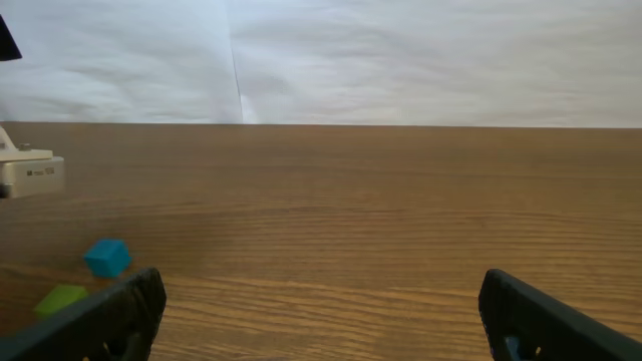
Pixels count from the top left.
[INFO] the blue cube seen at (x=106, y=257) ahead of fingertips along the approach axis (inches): 6.7
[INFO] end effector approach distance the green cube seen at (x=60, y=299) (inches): 4.7
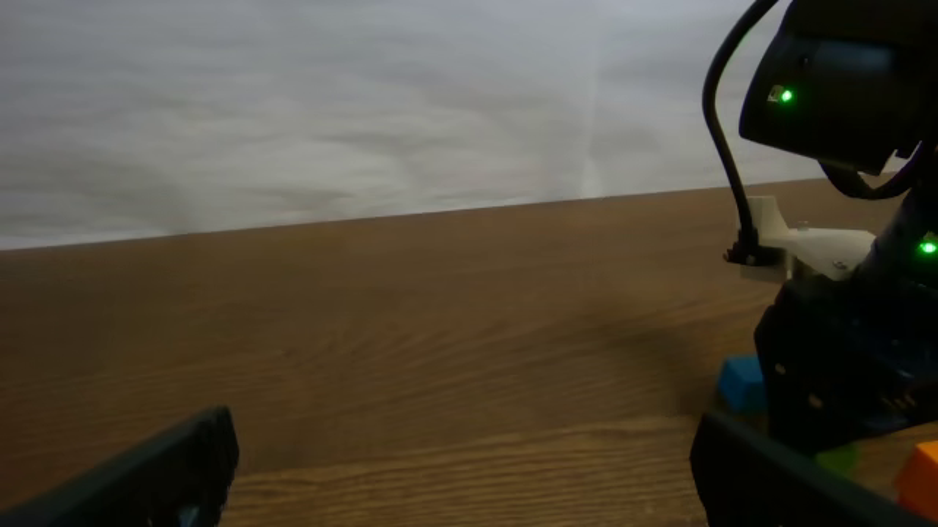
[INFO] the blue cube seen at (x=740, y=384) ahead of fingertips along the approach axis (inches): 7.4
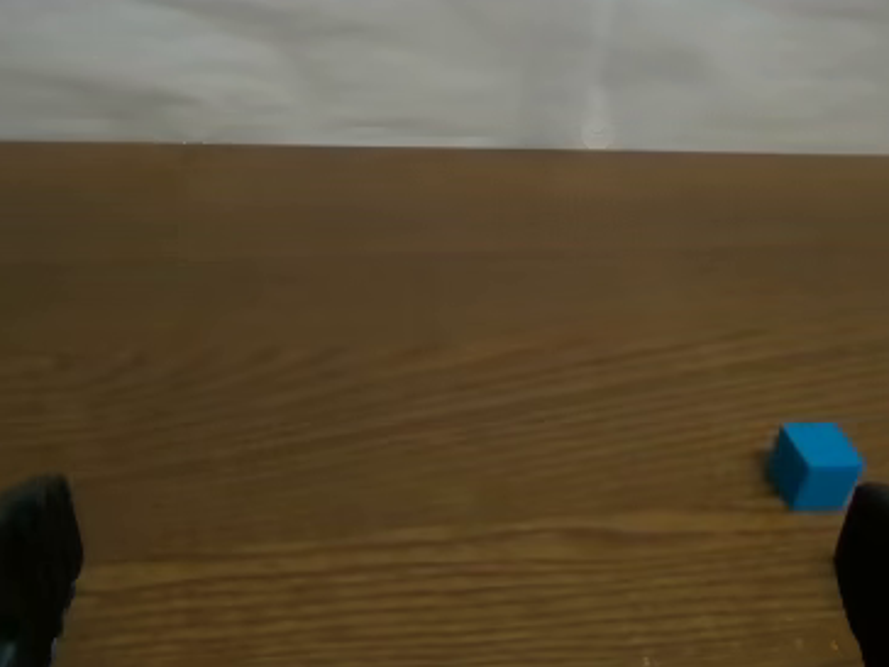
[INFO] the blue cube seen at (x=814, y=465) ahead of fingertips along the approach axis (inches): 7.6
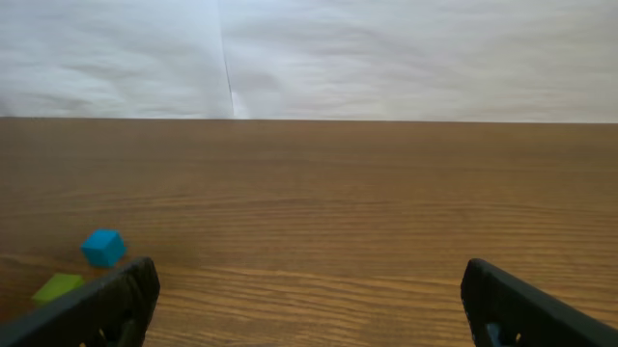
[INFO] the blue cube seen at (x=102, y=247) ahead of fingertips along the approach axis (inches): 6.7
